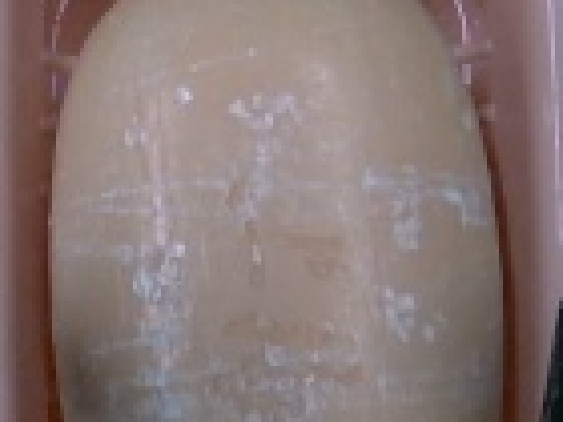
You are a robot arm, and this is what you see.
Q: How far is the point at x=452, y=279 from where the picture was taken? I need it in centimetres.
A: ~10.9 cm
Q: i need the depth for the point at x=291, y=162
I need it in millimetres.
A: ~105 mm
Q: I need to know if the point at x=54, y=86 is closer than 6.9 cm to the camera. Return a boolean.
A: False
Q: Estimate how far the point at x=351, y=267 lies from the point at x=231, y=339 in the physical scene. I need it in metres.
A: ~0.017 m
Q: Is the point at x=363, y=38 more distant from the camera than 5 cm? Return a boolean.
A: True
